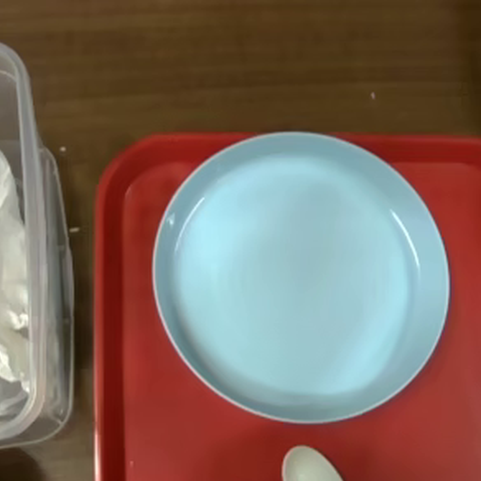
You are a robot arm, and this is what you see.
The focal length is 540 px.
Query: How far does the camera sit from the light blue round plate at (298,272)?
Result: I'd say 34.6 centimetres.
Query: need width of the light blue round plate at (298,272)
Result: It's about 18.5 centimetres across.
